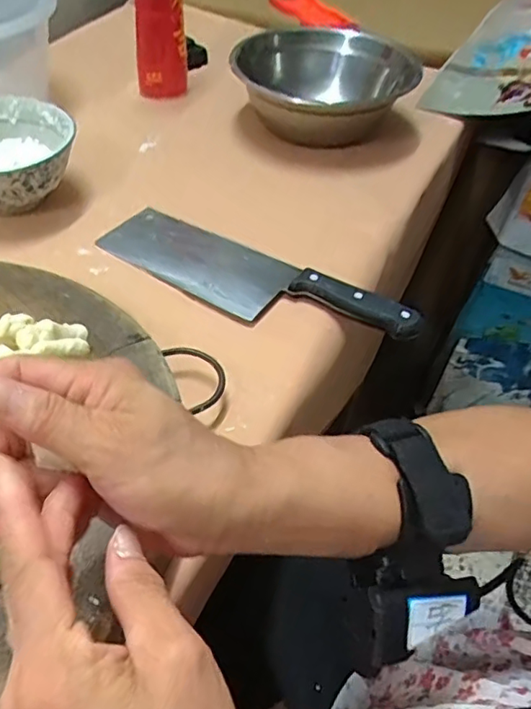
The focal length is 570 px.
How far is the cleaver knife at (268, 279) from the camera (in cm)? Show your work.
Edges: (115, 228), (410, 338)
Physical size parallel to the image plane ~ 26.9 cm
Size in pixels = sqrt((410 - 115)**2 + (338 - 228)**2) = 315 px
Depth = focal length * physical size / size in pixels = 570 * 26.9 / 315 = 48.7 cm
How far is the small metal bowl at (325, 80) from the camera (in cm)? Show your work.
Edges: (230, 68), (422, 68)
Physical size parallel to the image plane ~ 22.0 cm
Size in pixels = 422 - 230 = 192 px
Depth = focal length * physical size / size in pixels = 570 * 22.0 / 192 = 65.3 cm
